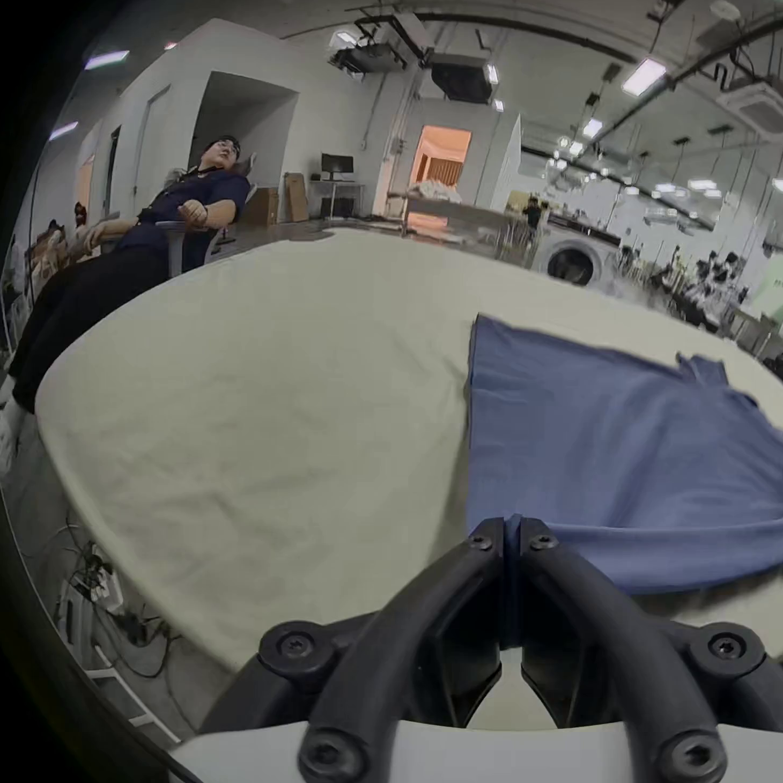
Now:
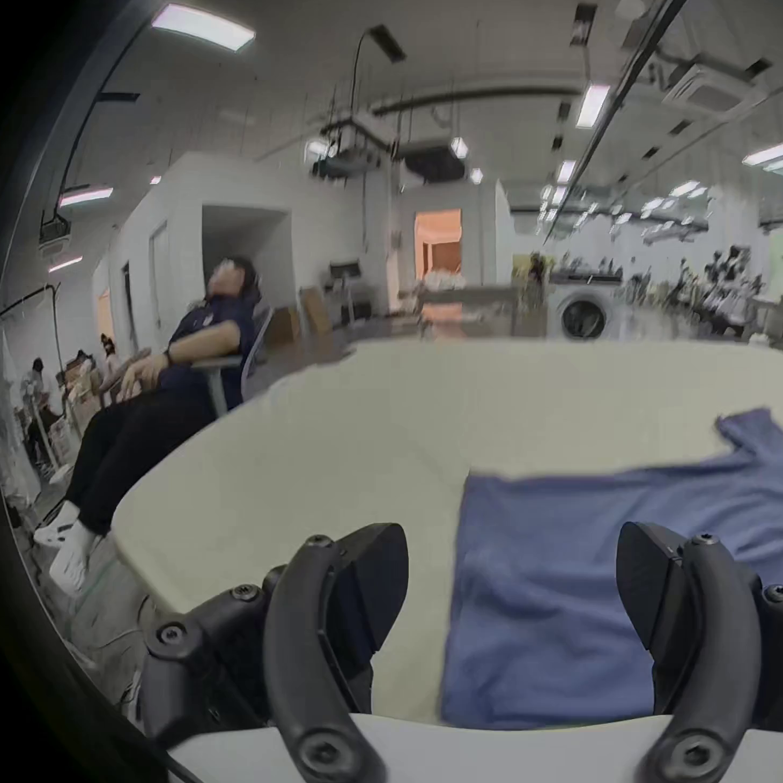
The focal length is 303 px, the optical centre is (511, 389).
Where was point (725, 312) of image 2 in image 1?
[704, 308]
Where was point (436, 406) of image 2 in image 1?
[416, 295]
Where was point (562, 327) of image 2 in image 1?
[547, 268]
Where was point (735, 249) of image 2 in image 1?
[733, 257]
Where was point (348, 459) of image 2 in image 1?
[304, 327]
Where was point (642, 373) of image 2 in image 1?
[631, 327]
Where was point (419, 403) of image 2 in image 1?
[397, 289]
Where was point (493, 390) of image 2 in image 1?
[480, 296]
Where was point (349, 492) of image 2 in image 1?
[298, 362]
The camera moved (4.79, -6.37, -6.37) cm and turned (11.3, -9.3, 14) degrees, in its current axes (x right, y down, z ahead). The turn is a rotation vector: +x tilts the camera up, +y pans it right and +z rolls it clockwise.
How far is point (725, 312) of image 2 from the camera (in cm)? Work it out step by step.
In image 1: (704, 308)
Lens distortion: too large to triangulate
Depth by eye ≈ 427.3 cm
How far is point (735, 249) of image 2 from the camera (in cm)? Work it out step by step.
In image 1: (733, 257)
Lens distortion: too large to triangulate
Depth by eye ≈ 385.5 cm
